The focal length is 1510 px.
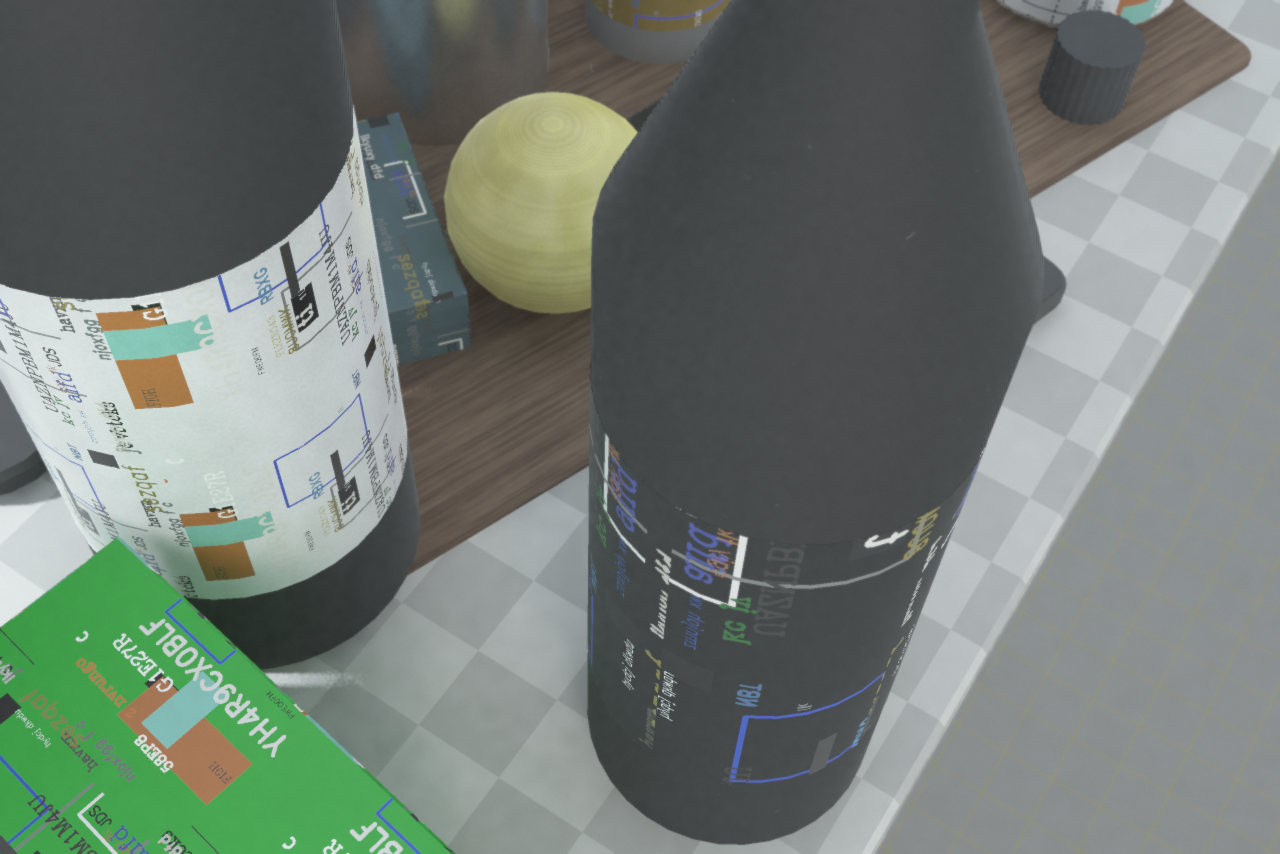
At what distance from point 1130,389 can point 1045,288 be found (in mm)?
42

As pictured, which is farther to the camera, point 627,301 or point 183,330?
point 183,330

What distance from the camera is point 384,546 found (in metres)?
0.397

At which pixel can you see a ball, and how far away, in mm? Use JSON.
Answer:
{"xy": [533, 197], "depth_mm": 428}

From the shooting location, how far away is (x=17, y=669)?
0.320m

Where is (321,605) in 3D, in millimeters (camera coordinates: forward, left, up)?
(390, 82, -46)

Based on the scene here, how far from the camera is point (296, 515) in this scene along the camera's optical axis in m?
0.353

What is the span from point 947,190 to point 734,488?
0.207 ft

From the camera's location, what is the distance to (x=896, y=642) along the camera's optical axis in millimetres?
315

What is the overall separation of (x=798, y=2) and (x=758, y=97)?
1.6 centimetres

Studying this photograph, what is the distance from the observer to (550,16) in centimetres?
56.1

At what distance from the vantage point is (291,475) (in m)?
0.341

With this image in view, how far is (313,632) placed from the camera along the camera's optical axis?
39.8 centimetres

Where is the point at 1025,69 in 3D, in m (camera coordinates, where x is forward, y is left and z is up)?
(0.552, -0.141, 0.131)

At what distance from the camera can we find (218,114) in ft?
0.837

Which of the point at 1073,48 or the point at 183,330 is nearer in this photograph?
the point at 183,330

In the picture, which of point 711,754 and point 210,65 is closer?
point 210,65

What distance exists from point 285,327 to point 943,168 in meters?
0.148
